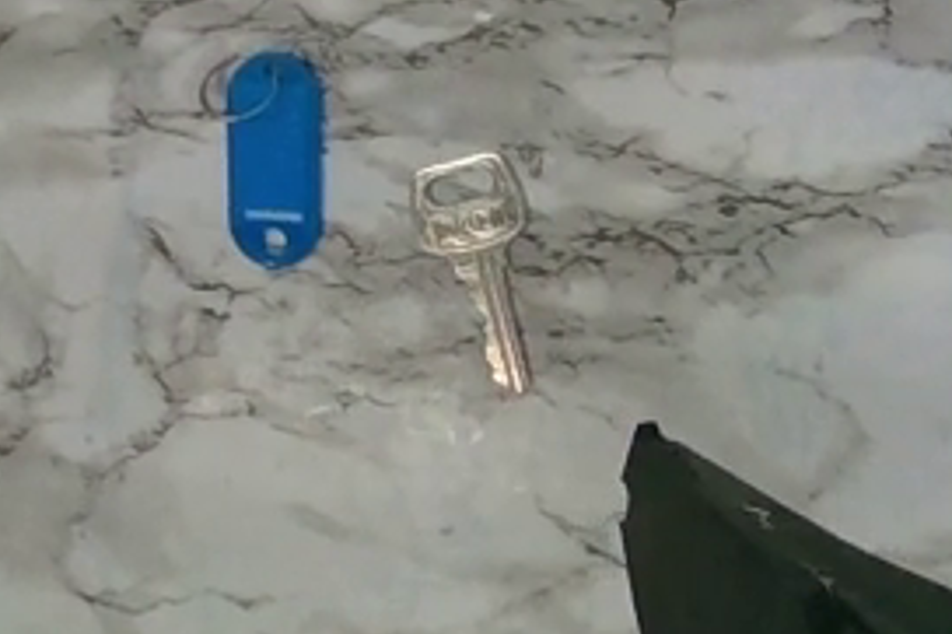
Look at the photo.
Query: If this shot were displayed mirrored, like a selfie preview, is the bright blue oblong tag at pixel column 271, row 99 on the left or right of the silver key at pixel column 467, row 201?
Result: Right.
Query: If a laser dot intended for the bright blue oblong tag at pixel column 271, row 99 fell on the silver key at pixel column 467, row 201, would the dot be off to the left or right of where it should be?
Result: Right.
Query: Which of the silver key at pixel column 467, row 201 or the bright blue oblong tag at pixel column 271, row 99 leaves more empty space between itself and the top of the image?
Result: The silver key.
